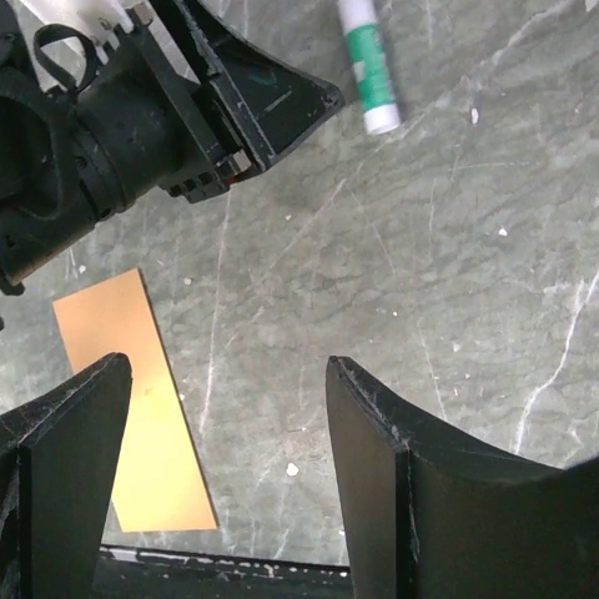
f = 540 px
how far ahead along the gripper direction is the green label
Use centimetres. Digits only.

23.2

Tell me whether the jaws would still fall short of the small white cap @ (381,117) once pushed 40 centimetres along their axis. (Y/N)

N

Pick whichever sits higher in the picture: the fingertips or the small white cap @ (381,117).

the small white cap @ (381,117)

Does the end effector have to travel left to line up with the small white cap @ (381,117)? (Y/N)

N

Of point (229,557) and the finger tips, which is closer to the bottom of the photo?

point (229,557)

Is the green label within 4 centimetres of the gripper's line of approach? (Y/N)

N

